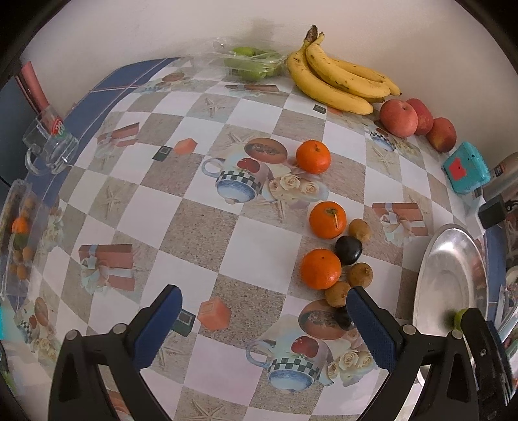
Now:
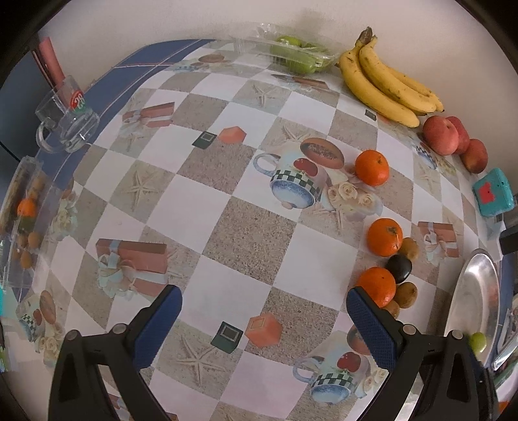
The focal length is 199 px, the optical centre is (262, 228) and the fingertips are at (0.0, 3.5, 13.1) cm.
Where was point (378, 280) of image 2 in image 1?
[318, 261]
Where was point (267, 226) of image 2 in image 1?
[212, 221]
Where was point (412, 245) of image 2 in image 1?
[360, 225]
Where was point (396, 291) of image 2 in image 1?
[346, 272]
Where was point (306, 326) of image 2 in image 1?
[253, 310]
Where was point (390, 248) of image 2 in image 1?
[331, 229]
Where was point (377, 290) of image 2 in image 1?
[316, 269]
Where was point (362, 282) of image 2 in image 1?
[304, 265]
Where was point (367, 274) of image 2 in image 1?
[308, 256]
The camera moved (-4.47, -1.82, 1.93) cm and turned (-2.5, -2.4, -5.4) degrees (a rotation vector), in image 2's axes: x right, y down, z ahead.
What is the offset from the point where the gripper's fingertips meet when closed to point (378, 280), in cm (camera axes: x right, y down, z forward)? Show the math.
Match in image 1: (318, 261)
Lens distortion: too large to triangulate
Depth by eye ≈ 13.9 cm
Right of the camera ≈ 9.5 cm
Down from the camera ≈ 4.3 cm
Offset = (right, down, depth) - fingertips = (9.5, 4.3, 13.9) - (0.0, 3.5, 13.1) = (9.5, 0.8, 0.8) cm
Is that point where the fingertips would close? no
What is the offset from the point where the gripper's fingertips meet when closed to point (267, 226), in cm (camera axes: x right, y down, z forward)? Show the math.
Match in image 1: (212, 221)
Lens distortion: small
Corrected for the turn = (212, 221) rotated by (2.5, 2.4, 5.4) degrees = (222, 208)
Parallax in x = 222 - 267 = -45 px
Pixels from centre = 222 - 262 = -40 px
Depth = (focal length × move right - pixels from centre × move ahead) / parallax = (199 × (-4.47) - (-40) × 1.93) / (-45) = (-889.53 - (-77.2)) / (-45) = -812.33 / (-45) = 18.1 cm
Right of the camera = (x - centre x) × depth / focal length = (267 - 262) × 18.1 / 199 = 0.5 cm
Down from the camera = (y - centre y) × depth / focal length = (226 - 228) × 18.1 / 199 = -0.2 cm
Offset = (right, down, depth) - fingertips = (0.5, -0.2, 18.1) - (0.0, 3.5, 13.1) = (0.5, -3.7, 5.0) cm
Is that point where the fingertips would close? no
